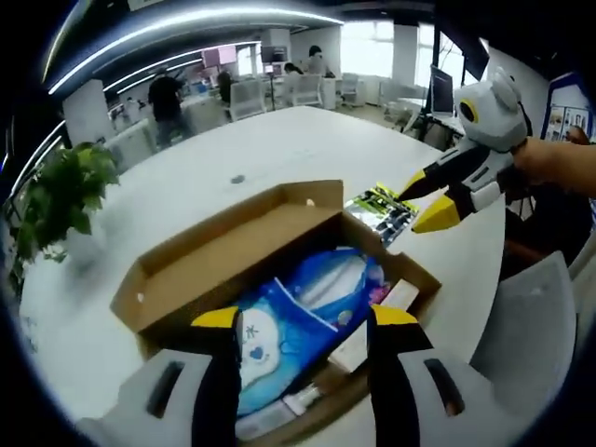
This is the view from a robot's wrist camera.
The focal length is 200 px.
In the real scene, the spot at (413, 304) and the green-and-black foil pouch located at (382, 209) are separated by twenty-two centimetres, point to point.
The narrow white carton located at (351, 351) sits fifteen centimetres from the camera.
Measured from the camera, the farther of the white table located at (280, 149) and the spot at (356, 191) is the white table located at (280, 149).
The range from the camera to the blue soft pack located at (307, 316) is eighteen centimetres.
Given the spot at (194, 120) and the spot at (205, 277), the farther one from the lens is the spot at (194, 120).
The distance from the camera to the green-and-black foil pouch located at (382, 209) comes out to thirty-seven centimetres.
